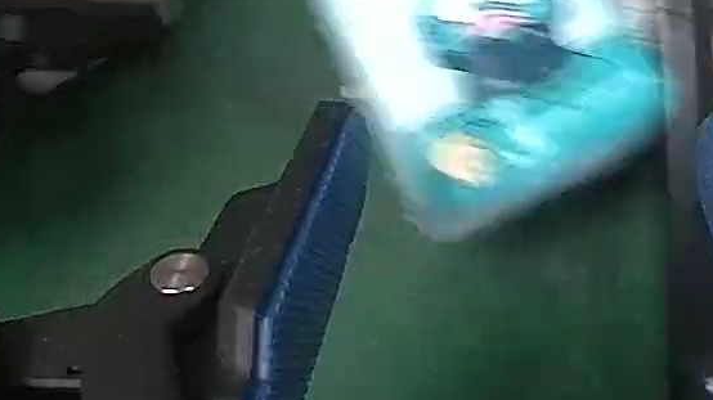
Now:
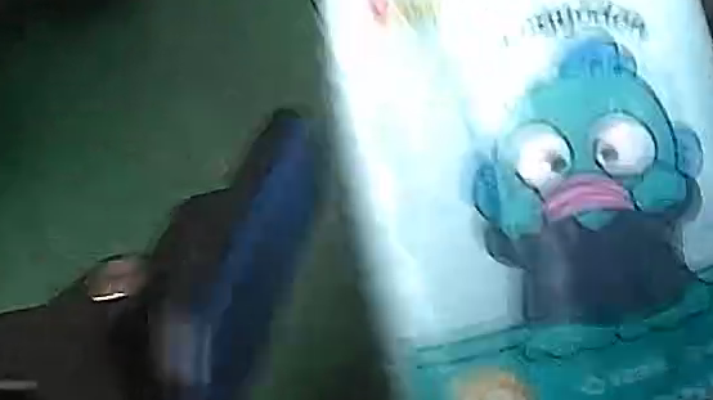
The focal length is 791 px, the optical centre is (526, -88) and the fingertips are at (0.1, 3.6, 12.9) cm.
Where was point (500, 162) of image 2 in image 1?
[438, 16]
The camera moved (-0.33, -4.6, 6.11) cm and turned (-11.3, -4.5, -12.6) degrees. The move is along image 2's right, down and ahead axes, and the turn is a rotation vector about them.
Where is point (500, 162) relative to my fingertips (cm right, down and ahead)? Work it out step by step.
In image 1: (438, 16)
Lens distortion: small
With the camera's turn undone = (438, 16) rotated by (11.3, 4.5, 12.6) degrees = (497, -154)
Shift in y = -154 - 162 = -316 px
Pixels from centre = -154 - (-88) = -66 px
Depth = (focal length * move down - pixels from centre * move ahead) / shift = (791 * (-4.6) - (-66) * 6.11) / (-316) = (-3638.6 - (-403.26)) / (-316) = -3235.34 / (-316) = 10.2 cm
Right of the camera = (x - centre x) * depth / focal length = (500 - 526) * 10.2 / 791 = -0.3 cm
Down from the camera = (y - centre y) * depth / focal length = (162 - (-88)) * 10.2 / 791 = 3.2 cm
From the fingertips = (right, down, depth) - fingertips = (-0.3, 3.2, 10.2) - (0.1, 3.6, 12.9) = (-0.4, -0.4, -2.7) cm
Is that point where the fingertips would close? yes
